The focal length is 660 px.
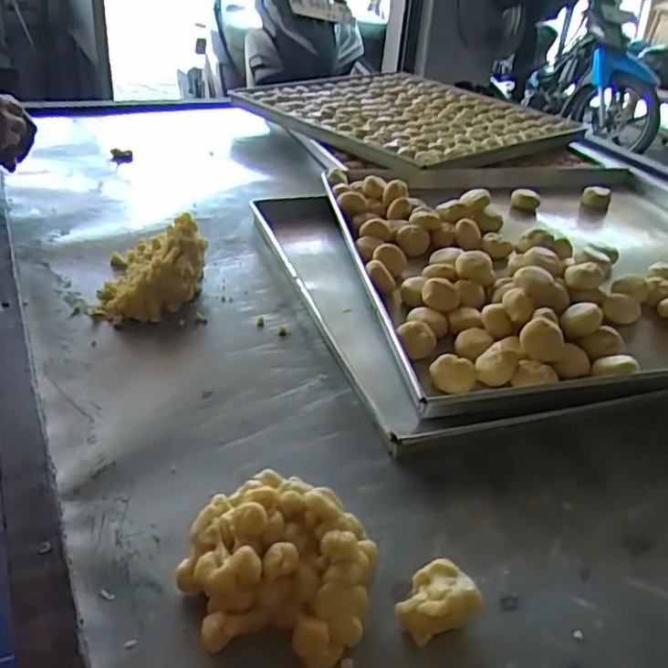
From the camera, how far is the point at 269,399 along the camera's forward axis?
23.53 inches

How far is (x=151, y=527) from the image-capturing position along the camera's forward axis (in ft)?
1.53

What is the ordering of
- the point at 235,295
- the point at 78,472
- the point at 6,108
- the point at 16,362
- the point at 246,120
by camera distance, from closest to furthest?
the point at 78,472
the point at 16,362
the point at 235,295
the point at 6,108
the point at 246,120

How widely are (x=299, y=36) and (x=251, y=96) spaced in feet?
3.50

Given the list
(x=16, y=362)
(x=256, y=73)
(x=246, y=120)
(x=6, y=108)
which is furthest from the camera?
(x=256, y=73)

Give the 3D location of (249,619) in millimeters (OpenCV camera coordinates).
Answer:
(-51, 172, 397)

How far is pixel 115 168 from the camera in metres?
1.05

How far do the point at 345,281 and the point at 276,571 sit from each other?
420 mm

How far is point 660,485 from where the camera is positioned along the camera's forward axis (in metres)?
0.55

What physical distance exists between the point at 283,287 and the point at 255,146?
1.744ft

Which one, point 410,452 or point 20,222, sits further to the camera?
point 20,222

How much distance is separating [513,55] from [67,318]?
4.890 ft

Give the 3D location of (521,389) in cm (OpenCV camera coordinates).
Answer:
(16.3, 4.8, 57.2)

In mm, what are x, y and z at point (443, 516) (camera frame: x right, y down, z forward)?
(84, 139, 500)

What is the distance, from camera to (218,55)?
8.248 ft

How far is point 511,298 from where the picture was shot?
652mm

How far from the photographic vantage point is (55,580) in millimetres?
414

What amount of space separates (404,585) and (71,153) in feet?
2.94

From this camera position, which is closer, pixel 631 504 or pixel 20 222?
pixel 631 504

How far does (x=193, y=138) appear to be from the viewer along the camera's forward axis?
124.4 centimetres

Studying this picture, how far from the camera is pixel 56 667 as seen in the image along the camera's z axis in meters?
0.38

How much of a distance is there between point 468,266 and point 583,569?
1.133ft

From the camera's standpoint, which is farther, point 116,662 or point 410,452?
point 410,452
